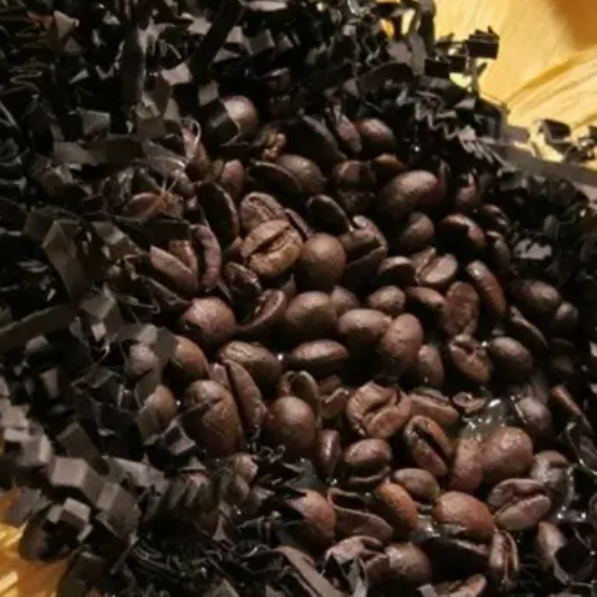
1. is the brown coffee bean cluster at pixel (366, 350) closer than 700 millimeters to the camera
(Y/N)
Y
2. Find the distance between the spot at pixel (572, 594) and the camera.
about 329 millimeters
3. Compute the norm of the vector from the spot at pixel (512, 319) to the brown coffee bean cluster at pixel (366, 350).
about 29 millimeters
4. Estimate the camera's range to the spot at pixel (18, 291).
about 309 millimeters
5. Let me know whether the spot at pixel (512, 319) is farther from the camera than 820 millimeters. (Y/N)
N
